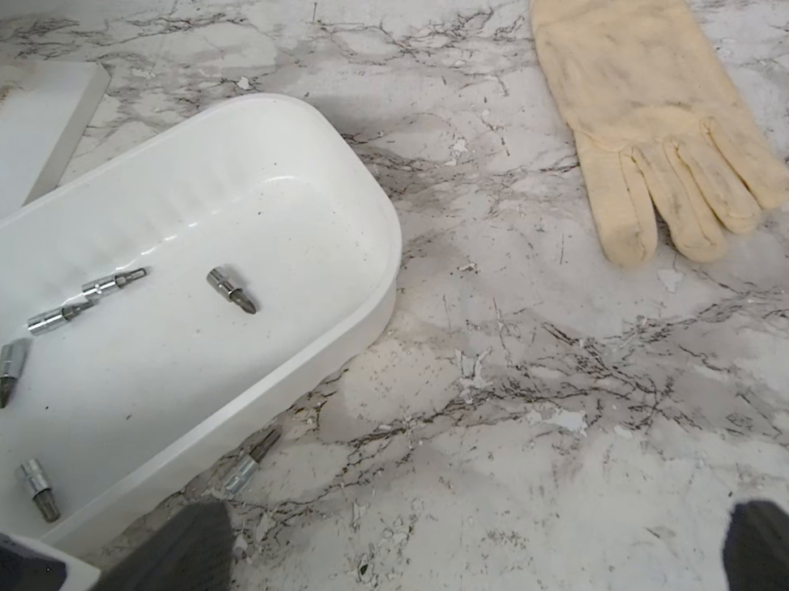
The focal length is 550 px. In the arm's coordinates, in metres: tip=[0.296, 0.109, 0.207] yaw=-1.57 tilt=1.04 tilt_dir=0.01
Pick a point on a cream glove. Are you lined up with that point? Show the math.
Cream glove: at (667, 135)
Spot straight below the gripper: (474, 584)
Gap right in the picture: about 0.137 m
Gap up in the picture: about 0.251 m
Picture right, in the arm's axes = (cos(yaw), sin(yaw)) = (cos(-1.57), sin(-1.57)) = (0.001, -1.000)
Picture up, in the arm's axes = (-sin(yaw), cos(yaw)) = (1.000, 0.001)
Move = gap right * picture right + gap up * picture up = 0.137 * (0.001, -1.000) + 0.251 * (1.000, 0.001) = (0.251, -0.137) m
Goal = tip + move = (0.296, 0.109) + (0.251, -0.137) = (0.547, -0.028) m
Distance to move = sqrt(0.251^2 + (-0.137)^2) = 0.286 m
Lined up (within 0.02 m)? 0.286 >= 0.02, so no
